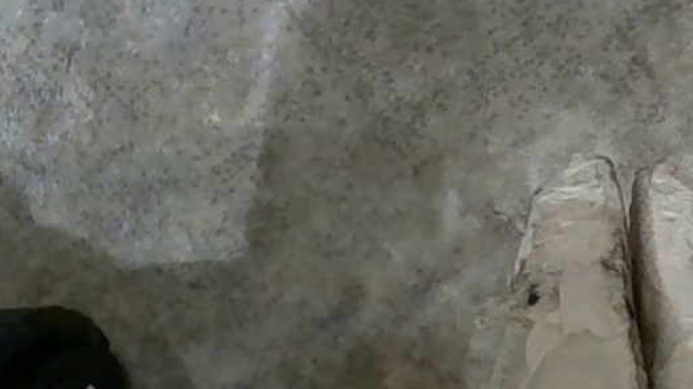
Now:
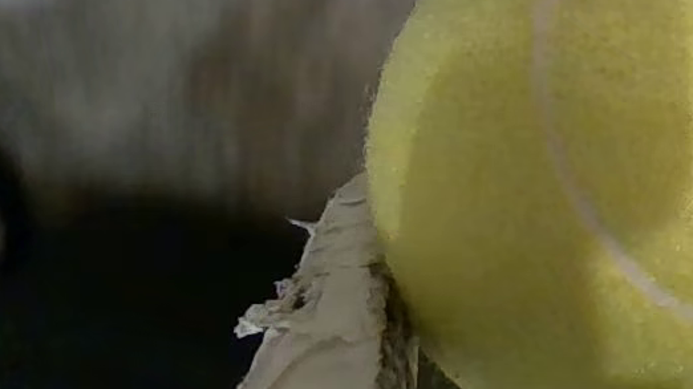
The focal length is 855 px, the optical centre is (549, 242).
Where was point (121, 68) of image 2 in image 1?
[250, 331]
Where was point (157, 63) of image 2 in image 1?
[281, 330]
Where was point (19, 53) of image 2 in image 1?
[173, 310]
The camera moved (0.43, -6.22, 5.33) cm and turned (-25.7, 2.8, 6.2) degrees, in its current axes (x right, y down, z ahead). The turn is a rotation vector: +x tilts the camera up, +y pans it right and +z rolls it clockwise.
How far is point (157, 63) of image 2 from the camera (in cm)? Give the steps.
In image 1: (281, 330)
Lens distortion: small
With the camera's turn undone = (281, 330) rotated by (25.7, -2.8, -6.2) degrees = (209, -33)
Parallax in y = -33 − 63 = -96 px
Pixels from centre = -33 − 242 = -275 px
Depth = (focal length × move down − pixels from centre × move ahead) / parallax = (855 × (-6.22) − (-275) × 5.33) / (-96) = (-5318.1 − (-1465.75)) / (-96) = -3852.35 / (-96) = 40.1 cm
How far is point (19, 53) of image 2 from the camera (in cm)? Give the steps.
In image 1: (173, 310)
Lens distortion: small
With the camera's turn undone = (173, 310) rotated by (25.7, -2.8, -6.2) degrees = (86, -43)
Parallax in y = -43 − 53 = -96 px
Pixels from centre = -43 − 242 = -285 px
Depth = (focal length × move down − pixels from centre × move ahead) / parallax = (855 × (-6.22) − (-285) × 5.33) / (-96) = (-5318.1 − (-1519.05)) / (-96) = -3799.05 / (-96) = 39.6 cm
